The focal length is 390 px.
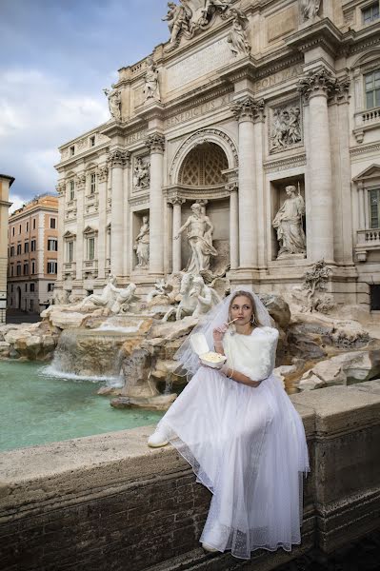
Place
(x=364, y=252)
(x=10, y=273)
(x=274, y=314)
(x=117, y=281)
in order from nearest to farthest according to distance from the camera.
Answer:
(x=274, y=314), (x=364, y=252), (x=117, y=281), (x=10, y=273)

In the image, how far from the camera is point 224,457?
2.45 m

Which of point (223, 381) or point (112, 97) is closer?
point (223, 381)

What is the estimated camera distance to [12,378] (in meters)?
10.8

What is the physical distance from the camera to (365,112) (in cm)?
1382

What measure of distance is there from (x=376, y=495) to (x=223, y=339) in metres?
2.02

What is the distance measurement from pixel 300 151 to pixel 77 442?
47.9ft

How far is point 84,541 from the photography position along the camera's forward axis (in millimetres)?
2141

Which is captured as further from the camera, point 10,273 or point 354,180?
point 10,273

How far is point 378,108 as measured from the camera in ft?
44.3

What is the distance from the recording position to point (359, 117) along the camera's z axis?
14.0 meters

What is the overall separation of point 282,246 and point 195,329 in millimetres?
12508

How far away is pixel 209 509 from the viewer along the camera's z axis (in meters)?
2.59

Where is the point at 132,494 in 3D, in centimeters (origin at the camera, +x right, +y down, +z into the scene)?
(-33, 122, 230)

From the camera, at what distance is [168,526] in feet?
7.96

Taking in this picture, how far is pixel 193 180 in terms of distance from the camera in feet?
64.9

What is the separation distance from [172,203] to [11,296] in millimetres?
35669

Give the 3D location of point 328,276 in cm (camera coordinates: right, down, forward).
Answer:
(464, -30, 1322)

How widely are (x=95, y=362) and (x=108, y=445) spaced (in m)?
8.73

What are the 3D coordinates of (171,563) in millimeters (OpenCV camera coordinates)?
(-111, 1712, 2420)

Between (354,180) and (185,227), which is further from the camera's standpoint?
(185,227)

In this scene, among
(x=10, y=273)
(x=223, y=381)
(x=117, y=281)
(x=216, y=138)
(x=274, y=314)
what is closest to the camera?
(x=223, y=381)

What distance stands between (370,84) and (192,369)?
14.7 metres
